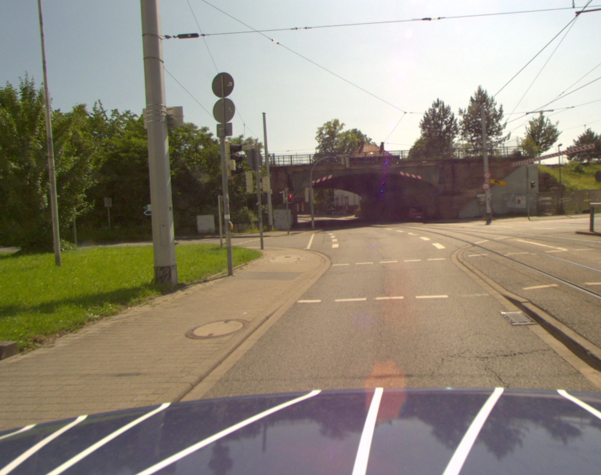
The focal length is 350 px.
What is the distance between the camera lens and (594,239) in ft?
34.7

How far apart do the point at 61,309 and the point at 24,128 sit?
10636 mm

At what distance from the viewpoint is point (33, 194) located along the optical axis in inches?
546

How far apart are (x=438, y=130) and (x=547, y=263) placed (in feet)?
111

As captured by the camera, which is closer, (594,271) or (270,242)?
(594,271)

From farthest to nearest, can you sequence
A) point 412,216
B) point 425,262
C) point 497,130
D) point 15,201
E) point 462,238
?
point 497,130, point 412,216, point 462,238, point 15,201, point 425,262

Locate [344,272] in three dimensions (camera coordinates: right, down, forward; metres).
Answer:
(1.24, 0.91, 9.27)

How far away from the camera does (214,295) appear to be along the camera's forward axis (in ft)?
25.3

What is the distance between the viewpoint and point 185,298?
7.51 metres

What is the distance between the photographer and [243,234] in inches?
1067

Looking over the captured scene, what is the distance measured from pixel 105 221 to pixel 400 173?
926 inches

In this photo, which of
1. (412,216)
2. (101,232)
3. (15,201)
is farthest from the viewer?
(412,216)

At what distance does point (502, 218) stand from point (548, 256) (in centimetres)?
2319

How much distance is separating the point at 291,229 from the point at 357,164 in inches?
338

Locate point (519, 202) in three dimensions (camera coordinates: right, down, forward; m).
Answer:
(19.65, -3.05, 28.22)

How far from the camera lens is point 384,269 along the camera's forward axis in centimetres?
919

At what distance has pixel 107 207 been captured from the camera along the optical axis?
27255 millimetres

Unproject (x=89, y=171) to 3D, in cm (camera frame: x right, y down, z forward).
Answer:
(-740, -249, 1497)

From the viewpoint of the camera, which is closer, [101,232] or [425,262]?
[425,262]

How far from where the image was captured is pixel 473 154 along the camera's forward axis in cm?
3148

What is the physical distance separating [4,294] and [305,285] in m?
5.06

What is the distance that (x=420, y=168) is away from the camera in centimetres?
3235
